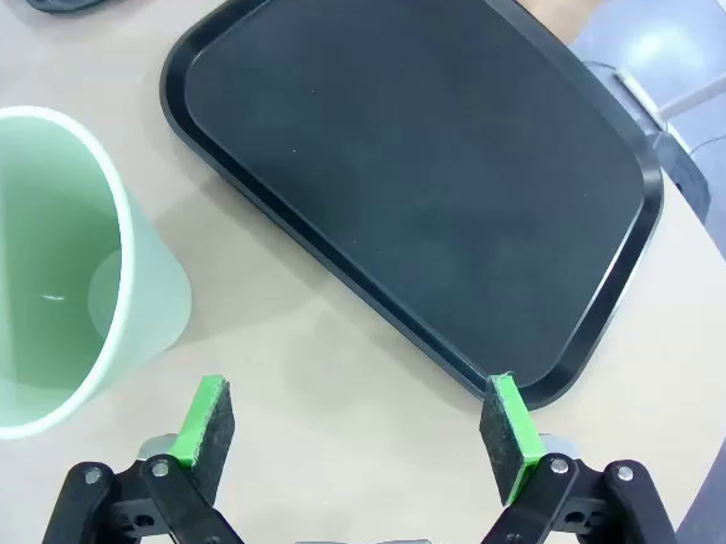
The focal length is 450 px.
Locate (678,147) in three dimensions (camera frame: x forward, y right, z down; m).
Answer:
(0.962, 0.842, -0.335)

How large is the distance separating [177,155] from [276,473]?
0.20 meters

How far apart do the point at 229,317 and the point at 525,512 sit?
8.14 inches

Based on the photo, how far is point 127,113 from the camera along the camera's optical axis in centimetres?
24.9

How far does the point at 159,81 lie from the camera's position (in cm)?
25.5

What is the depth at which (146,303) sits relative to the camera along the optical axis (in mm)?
112

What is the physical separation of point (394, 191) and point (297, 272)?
7.8 centimetres

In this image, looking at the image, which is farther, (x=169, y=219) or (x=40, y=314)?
(x=169, y=219)

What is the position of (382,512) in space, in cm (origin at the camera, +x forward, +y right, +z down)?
(25.5, 1.2, 15.1)

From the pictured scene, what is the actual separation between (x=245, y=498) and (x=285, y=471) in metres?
0.03

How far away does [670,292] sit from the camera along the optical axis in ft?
1.07

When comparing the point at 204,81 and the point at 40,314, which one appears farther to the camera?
the point at 204,81

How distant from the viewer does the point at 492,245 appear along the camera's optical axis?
28.7 centimetres

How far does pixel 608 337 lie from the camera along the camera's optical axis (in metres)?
0.30

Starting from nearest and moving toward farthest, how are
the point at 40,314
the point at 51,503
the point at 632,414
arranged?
the point at 40,314, the point at 51,503, the point at 632,414

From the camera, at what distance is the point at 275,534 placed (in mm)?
240

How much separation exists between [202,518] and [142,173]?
0.753ft

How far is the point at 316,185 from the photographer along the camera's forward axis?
26.6 centimetres

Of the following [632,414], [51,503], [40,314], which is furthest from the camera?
[632,414]

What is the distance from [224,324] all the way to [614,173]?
0.31m

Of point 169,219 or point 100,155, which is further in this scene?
point 169,219

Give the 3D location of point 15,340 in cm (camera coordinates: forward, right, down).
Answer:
(13.9, -13.8, 2.7)

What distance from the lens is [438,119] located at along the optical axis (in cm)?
28.9
